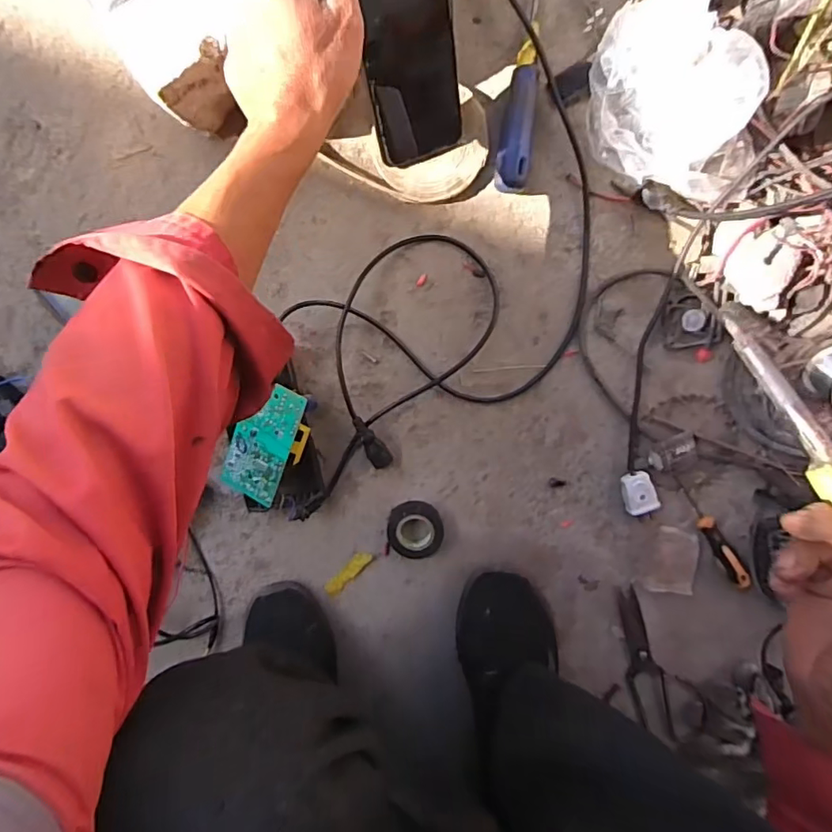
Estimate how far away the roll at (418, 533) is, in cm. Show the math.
Opposite edges: (415, 500), (415, 559)
Real size across the view ~ 6.6 cm
Size in the image = 559 - 500 = 59 px
Focal length ~ 530 px
Depth = focal length * real size / size in the image = 530 * 6.6 / 59 = 59.3 cm
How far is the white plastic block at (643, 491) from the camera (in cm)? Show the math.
Opposite edges: (629, 472), (644, 515)
Real size across the view ~ 4.9 cm
Size in the image = sqrt((644 - 629)**2 + (515 - 472)**2) = 46 px
Depth = focal length * real size / size in the image = 530 * 4.9 / 46 = 56.5 cm
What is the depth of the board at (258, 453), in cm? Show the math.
Opposite edges: (282, 385), (243, 496)
Real size across the view ~ 12.0 cm
Size in the image = sqrt((282 - 243)**2 + (496 - 385)**2) = 118 px
Depth = focal length * real size / size in the image = 530 * 12.0 / 118 = 53.9 cm
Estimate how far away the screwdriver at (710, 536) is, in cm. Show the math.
Opposite edges: (672, 474), (748, 588)
Real size across the view ~ 14.7 cm
Size in the image = sqrt((748 - 672)**2 + (588 - 474)**2) = 137 px
Depth = focal length * real size / size in the image = 530 * 14.7 / 137 = 56.9 cm
